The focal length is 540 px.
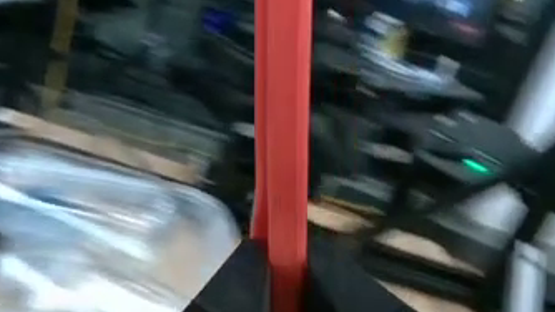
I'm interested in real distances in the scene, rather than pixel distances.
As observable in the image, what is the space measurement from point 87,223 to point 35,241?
4.6 centimetres

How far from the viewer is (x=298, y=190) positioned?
0.294ft

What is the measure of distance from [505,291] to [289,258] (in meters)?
0.718

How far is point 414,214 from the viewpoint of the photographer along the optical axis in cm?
71.3

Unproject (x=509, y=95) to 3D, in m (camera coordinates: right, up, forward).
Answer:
(0.909, 0.237, 2.212)

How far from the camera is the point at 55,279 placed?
0.311 m

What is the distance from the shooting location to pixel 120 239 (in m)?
0.379

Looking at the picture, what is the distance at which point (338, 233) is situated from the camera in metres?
0.744

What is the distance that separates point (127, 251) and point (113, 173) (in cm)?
6.6

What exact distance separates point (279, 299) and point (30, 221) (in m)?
0.304

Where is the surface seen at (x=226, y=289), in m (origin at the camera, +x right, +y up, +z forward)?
(-0.008, -0.020, 0.079)

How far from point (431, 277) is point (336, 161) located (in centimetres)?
31.8

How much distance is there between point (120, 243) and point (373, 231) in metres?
0.419

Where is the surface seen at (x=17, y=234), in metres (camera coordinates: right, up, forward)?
(-0.164, -0.050, 0.325)

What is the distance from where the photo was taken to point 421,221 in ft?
2.344

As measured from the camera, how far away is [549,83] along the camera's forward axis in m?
2.185

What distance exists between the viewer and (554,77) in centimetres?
217.8

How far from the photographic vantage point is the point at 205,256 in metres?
0.421
